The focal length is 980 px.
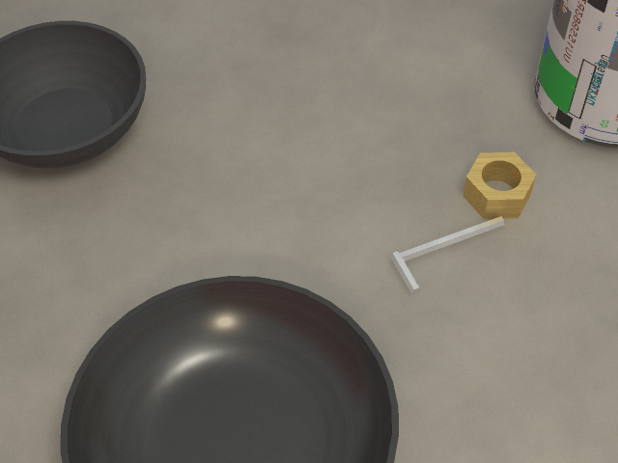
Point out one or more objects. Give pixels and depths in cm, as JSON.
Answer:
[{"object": "hex key", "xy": [435, 246], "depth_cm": 50.7}, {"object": "bowl", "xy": [67, 93], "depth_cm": 57.7}, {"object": "nut", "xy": [500, 172], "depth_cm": 53.2}]

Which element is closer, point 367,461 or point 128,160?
point 367,461

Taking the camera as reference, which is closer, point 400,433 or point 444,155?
point 400,433

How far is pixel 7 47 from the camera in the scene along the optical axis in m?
0.56

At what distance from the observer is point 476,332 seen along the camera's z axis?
1.581 feet

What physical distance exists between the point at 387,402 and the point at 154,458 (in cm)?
10.8

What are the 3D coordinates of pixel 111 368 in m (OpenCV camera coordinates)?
(-0.091, 0.063, 0.450)

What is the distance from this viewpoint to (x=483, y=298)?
19.42 inches

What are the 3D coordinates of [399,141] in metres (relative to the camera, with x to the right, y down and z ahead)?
(0.051, -0.051, 0.556)

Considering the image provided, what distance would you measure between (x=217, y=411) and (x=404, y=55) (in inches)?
10.16

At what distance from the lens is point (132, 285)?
1.644 ft

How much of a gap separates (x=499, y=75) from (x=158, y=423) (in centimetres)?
29.1

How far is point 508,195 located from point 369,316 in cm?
9.8

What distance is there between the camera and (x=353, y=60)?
595 millimetres

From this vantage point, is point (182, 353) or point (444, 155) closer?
point (182, 353)

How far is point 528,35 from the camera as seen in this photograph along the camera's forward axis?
606 millimetres

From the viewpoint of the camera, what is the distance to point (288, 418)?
17.79 inches

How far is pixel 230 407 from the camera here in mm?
455
